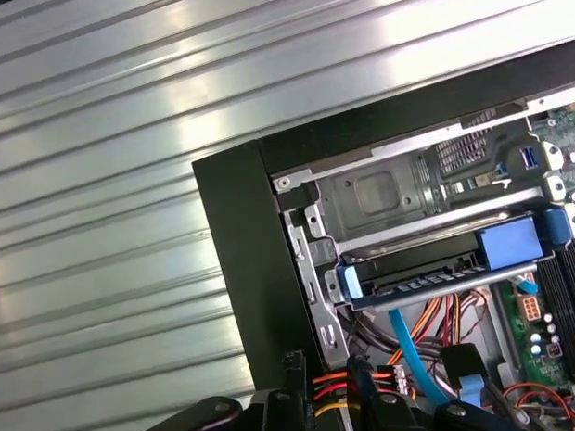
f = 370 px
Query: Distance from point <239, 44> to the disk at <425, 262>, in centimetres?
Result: ~28.1 centimetres
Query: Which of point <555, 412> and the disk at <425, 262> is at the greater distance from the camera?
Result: point <555, 412>
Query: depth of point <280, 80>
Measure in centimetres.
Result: ~35.4 centimetres
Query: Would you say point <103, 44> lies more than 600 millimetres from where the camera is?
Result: no
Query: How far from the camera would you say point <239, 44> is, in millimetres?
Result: ~358 millimetres
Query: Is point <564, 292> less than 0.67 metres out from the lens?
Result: yes
